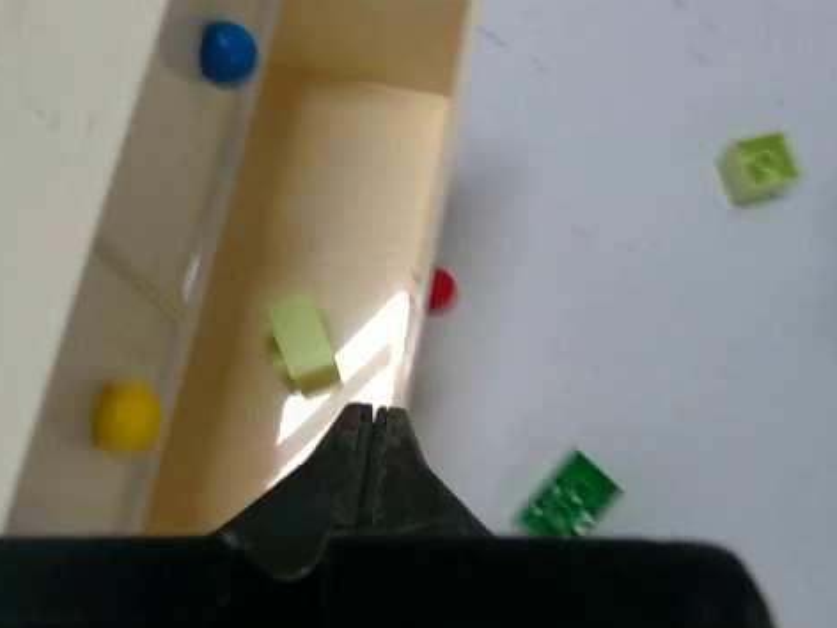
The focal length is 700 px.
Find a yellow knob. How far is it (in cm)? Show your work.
Location: (125, 416)
Endpoints: (126, 382), (126, 455)
Size in pixels = 455 - 382 = 73 px
True size: about 1.9 cm
Distance = focal length * true size / size in pixels = 700 * 1.9 / 73 = 18.2 cm
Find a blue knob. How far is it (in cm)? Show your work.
Location: (227, 48)
Endpoints: (228, 22), (228, 87)
Size in pixels = 87 - 22 = 65 px
True size: about 1.8 cm
Distance = focal length * true size / size in pixels = 700 * 1.8 / 65 = 19.4 cm
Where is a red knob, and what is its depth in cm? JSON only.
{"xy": [444, 288], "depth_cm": 27.3}
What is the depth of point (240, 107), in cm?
23.4
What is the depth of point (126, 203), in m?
0.163
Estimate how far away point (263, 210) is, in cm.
31.5
